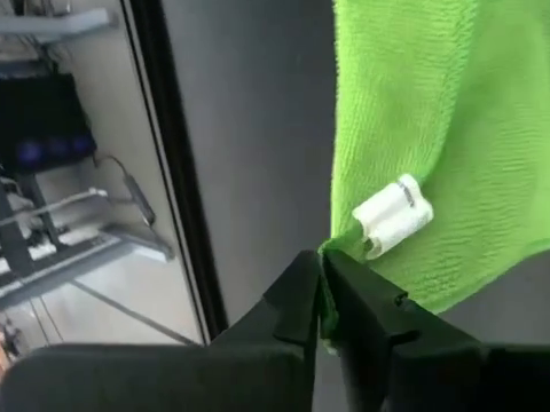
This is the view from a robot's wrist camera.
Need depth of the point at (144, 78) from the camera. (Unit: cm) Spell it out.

thirty-one centimetres

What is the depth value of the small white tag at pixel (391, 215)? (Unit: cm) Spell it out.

eleven centimetres

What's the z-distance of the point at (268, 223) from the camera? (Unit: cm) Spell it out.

thirty centimetres

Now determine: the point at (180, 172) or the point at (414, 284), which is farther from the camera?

the point at (180, 172)

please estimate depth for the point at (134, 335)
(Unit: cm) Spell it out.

two hundred eighteen centimetres

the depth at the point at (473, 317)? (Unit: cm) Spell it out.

twenty-two centimetres

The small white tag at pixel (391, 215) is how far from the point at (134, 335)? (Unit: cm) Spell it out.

two hundred thirty-six centimetres

